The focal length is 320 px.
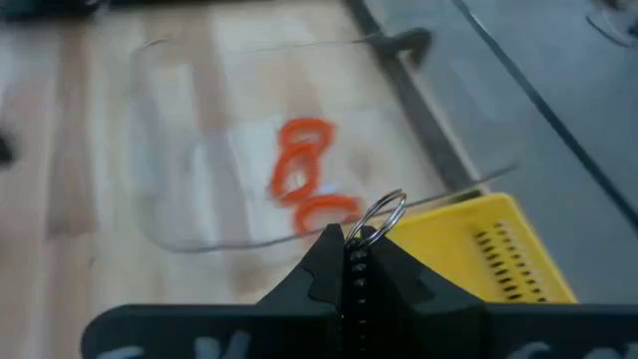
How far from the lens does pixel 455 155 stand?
1.062 feet

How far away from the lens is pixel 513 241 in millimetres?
257

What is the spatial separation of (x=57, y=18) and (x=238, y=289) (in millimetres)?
374

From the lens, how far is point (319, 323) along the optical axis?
1.42 inches

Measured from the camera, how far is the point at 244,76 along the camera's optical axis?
36.0 cm

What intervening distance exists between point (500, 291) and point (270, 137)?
25.0cm

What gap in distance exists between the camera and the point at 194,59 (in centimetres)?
36.3

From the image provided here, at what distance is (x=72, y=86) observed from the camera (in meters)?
0.33

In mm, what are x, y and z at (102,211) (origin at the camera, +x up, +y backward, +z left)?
(-25, -269, 182)

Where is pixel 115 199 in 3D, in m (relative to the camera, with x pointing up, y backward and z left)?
(-0.016, -0.275, 0.175)

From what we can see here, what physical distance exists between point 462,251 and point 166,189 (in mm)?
267

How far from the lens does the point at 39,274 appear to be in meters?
0.24

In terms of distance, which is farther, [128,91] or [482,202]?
[128,91]

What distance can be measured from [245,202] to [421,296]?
0.24 m

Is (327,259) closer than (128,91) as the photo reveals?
Yes

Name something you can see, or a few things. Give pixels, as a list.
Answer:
- black spring keychain (351, 274)

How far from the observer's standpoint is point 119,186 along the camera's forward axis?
0.28 m

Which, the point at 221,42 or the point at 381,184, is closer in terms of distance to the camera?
the point at 381,184
